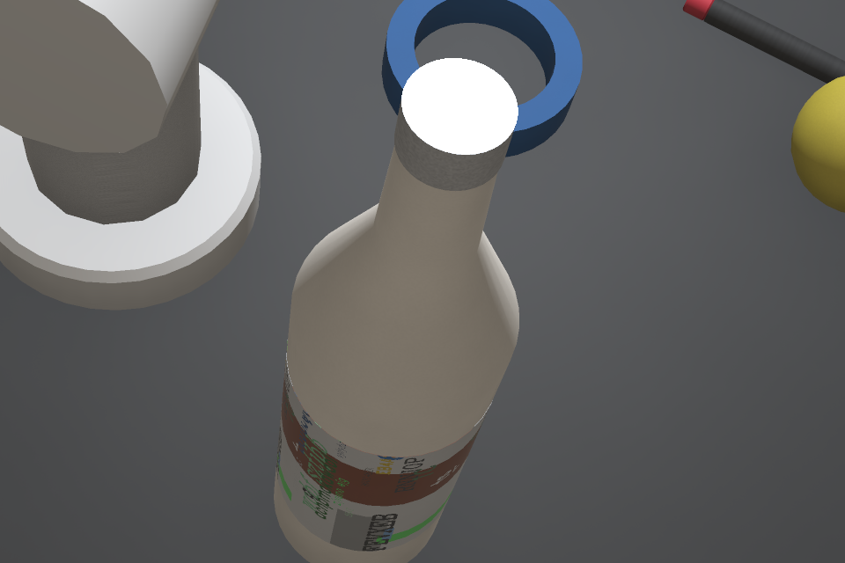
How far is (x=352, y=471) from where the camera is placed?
467 millimetres

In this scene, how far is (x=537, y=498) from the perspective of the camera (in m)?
0.608

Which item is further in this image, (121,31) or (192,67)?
(192,67)

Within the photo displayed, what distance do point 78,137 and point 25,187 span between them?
11.0 centimetres

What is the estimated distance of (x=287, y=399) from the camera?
1.557ft

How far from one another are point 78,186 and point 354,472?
0.668 ft

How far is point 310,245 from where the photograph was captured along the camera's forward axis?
0.656 meters

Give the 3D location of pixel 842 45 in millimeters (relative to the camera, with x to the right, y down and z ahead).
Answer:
(244, -137, 764)

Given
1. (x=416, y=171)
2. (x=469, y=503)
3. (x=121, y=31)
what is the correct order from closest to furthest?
(x=416, y=171)
(x=121, y=31)
(x=469, y=503)

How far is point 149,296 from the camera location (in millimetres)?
615

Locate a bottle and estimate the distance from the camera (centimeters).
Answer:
[400,332], 39.6 centimeters

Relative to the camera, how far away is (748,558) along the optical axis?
608 millimetres

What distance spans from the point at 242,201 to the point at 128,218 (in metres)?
0.053

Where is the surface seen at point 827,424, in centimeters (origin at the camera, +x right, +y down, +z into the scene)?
(19.9, 7.0, 64.6)

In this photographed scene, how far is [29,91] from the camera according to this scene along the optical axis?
1.621ft

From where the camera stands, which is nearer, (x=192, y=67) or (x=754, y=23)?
(x=192, y=67)

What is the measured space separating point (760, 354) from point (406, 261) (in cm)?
33.4

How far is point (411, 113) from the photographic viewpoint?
33.2 cm
